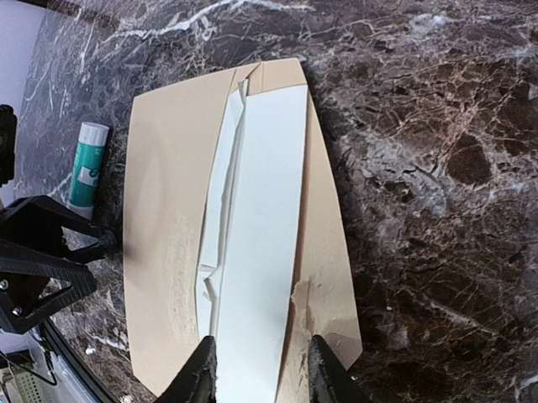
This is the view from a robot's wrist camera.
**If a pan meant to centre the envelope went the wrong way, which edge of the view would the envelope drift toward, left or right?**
left

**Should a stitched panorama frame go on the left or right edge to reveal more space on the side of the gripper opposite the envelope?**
right

